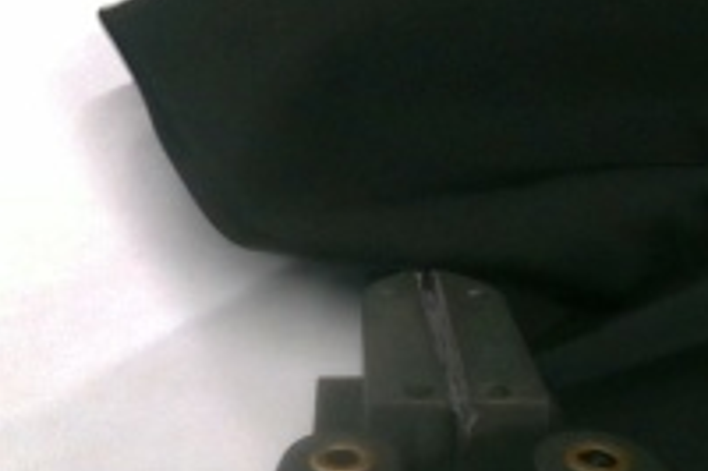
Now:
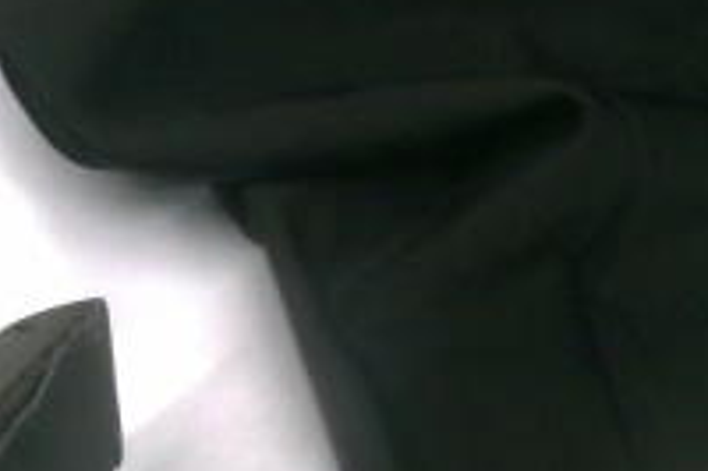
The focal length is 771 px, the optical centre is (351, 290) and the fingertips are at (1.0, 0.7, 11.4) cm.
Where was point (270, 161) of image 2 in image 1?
[442, 252]
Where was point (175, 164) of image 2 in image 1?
[337, 252]
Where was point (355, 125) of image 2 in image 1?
[526, 216]
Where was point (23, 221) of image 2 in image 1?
[159, 290]
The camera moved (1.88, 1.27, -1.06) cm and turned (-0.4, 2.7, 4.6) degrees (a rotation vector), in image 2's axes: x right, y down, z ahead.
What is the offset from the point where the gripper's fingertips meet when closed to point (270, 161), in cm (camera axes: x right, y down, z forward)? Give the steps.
Same point in image 1: (442, 252)
Lens distortion: small
Corrected for the turn = (442, 252) rotated by (0.4, -2.7, -4.6) degrees = (402, 241)
Shift in x = 402 - 270 = 132 px
Pixels from centre = 402 - 351 = 51 px
Depth = (focal length * move right - pixels from centre * move ahead) / shift = (771 * 1.88 - 51 * (-1.06)) / 132 = (1449.48 - (-54.06)) / 132 = 1503.54 / 132 = 11.4 cm
Right of the camera = (x - centre x) * depth / focal length = (270 - 351) * 11.4 / 771 = -1.2 cm
Down from the camera = (y - centre y) * depth / focal length = (161 - 290) * 11.4 / 771 = -1.9 cm
Offset = (right, down, depth) - fingertips = (-1.2, -1.9, 11.4) - (1.0, 0.7, 11.4) = (-2.2, -2.6, 0.0) cm
Would closing now pinch that exact spot? no
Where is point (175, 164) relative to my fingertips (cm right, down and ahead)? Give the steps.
Same point in image 1: (337, 252)
Lens distortion: small
Corrected for the turn = (337, 252) rotated by (0.4, -2.7, -4.6) degrees = (297, 249)
Shift in x = 297 - 175 = 122 px
Pixels from centre = 297 - 351 = -54 px
Depth = (focal length * move right - pixels from centre * move ahead) / shift = (771 * 1.88 - (-54) * (-1.06)) / 122 = (1449.48 - 57.24) / 122 = 1392.24 / 122 = 11.4 cm
Right of the camera = (x - centre x) * depth / focal length = (175 - 351) * 11.4 / 771 = -2.6 cm
Down from the camera = (y - centre y) * depth / focal length = (164 - 290) * 11.4 / 771 = -1.9 cm
Offset = (right, down, depth) - fingertips = (-2.6, -1.9, 11.4) - (1.0, 0.7, 11.4) = (-3.6, -2.6, 0.0) cm
Would closing now pinch that exact spot? no
